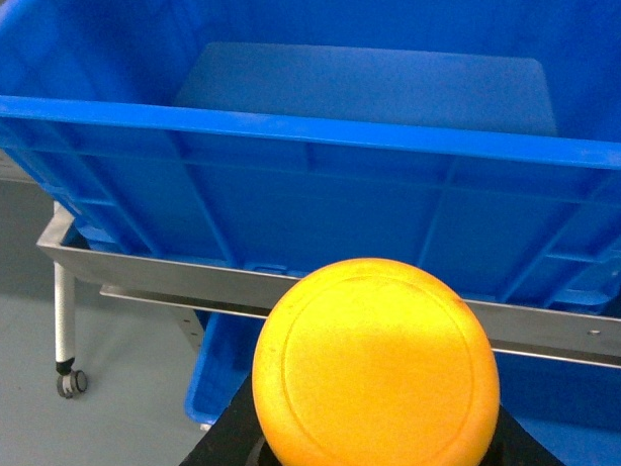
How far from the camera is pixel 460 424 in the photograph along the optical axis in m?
0.059

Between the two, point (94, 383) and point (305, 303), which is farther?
point (94, 383)

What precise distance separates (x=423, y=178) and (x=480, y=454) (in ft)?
0.484

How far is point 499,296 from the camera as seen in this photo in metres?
0.279

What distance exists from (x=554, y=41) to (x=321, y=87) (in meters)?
0.248

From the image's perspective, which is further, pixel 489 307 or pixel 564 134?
pixel 564 134

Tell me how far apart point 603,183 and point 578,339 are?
0.175m

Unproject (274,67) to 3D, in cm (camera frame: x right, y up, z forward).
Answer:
(-4.2, 19.2, 47.4)

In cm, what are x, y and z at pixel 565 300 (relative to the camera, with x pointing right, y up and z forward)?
(17.0, -4.5, 26.5)

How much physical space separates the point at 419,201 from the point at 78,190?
0.685 ft

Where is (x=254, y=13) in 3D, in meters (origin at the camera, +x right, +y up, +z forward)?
(-0.064, 0.251, 0.469)

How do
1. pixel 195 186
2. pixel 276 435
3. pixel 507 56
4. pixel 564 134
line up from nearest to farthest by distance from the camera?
pixel 276 435 → pixel 195 186 → pixel 564 134 → pixel 507 56

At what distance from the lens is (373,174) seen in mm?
194

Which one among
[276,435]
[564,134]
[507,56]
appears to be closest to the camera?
[276,435]

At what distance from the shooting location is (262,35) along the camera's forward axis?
489 millimetres

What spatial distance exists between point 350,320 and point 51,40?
31.7 centimetres

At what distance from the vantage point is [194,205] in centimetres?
25.1

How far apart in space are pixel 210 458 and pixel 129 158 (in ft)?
0.622

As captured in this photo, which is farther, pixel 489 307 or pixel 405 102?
pixel 405 102

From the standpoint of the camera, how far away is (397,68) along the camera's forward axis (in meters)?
0.460

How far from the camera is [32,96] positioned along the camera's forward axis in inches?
10.48

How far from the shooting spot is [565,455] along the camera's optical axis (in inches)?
25.79

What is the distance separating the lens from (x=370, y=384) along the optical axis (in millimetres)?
63
